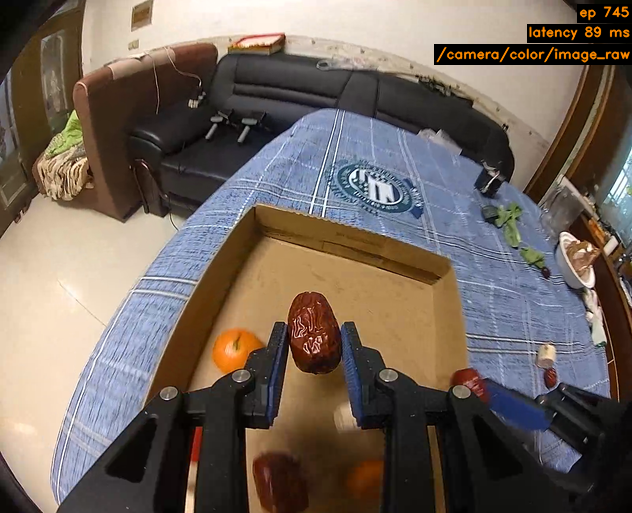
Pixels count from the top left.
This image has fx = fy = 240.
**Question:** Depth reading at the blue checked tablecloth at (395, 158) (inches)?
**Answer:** Estimated at 16.7 inches.

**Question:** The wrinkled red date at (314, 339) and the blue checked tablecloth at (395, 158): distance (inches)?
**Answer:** ~16.9 inches

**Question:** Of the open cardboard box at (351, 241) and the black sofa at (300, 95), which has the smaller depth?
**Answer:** The open cardboard box, I think.

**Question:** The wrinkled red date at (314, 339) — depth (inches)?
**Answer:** It's 4.2 inches away.

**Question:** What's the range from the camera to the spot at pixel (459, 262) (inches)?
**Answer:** Depth: 10.8 inches.

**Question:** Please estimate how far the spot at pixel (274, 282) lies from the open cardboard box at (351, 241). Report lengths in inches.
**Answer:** I get 3.2 inches.

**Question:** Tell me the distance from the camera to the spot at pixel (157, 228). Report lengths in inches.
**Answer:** Looks like 45.9 inches.

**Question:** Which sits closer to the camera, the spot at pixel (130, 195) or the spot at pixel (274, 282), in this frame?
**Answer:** The spot at pixel (274, 282) is closer.

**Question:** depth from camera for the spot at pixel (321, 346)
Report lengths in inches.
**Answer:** It's about 4.2 inches away.

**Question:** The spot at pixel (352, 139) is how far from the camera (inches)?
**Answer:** About 17.1 inches.

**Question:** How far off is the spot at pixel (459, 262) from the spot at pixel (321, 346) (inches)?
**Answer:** roughly 9.9 inches

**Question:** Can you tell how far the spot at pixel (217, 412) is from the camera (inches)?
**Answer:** Looks like 2.3 inches.

